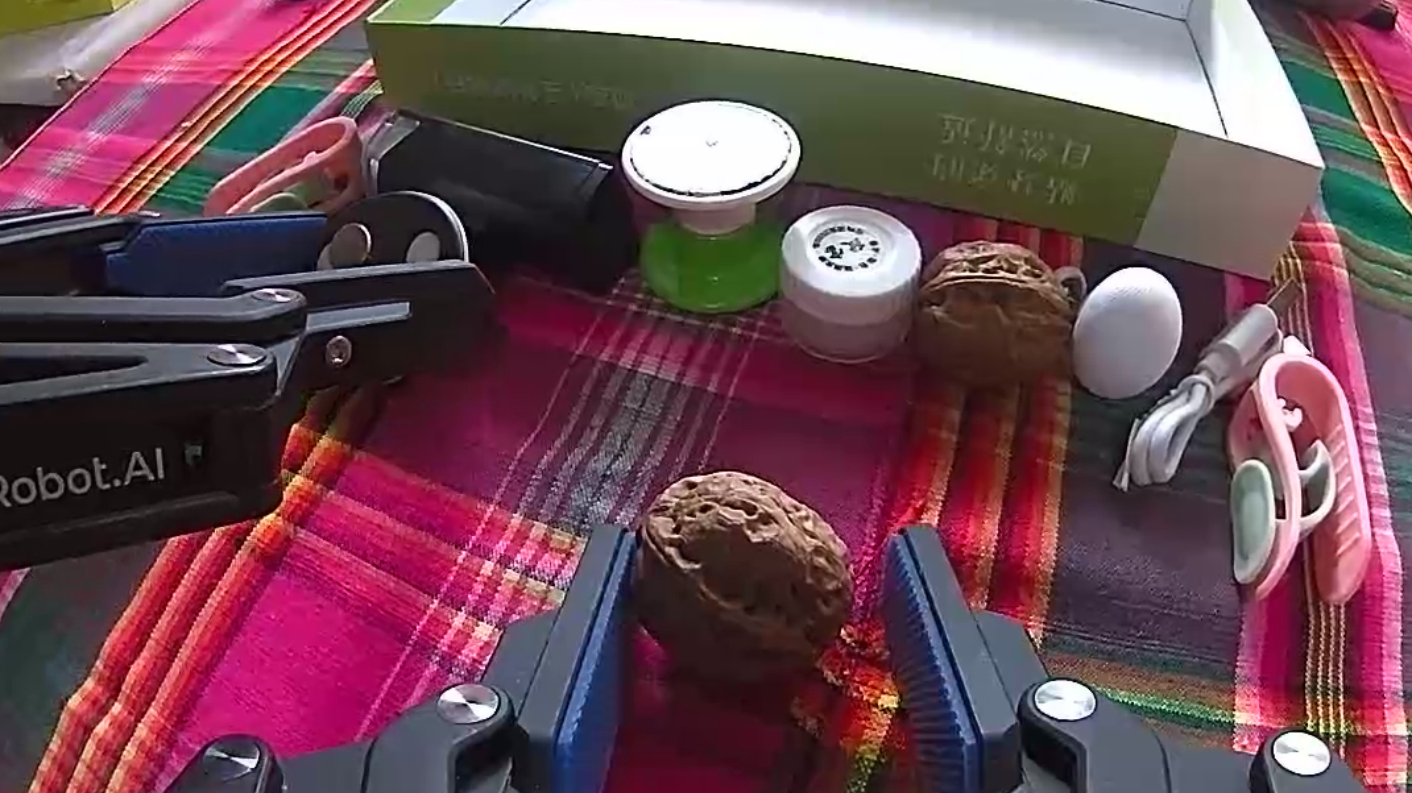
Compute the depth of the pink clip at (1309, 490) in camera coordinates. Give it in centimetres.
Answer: 12.2 centimetres.
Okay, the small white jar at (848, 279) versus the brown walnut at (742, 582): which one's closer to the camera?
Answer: The brown walnut.
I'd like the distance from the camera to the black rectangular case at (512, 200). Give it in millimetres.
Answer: 155 millimetres.
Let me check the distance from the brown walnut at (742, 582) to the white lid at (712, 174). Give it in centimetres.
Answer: 7.5 centimetres.
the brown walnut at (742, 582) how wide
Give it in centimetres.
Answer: 2.9 centimetres.
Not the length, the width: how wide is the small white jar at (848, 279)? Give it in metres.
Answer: 0.025 metres.
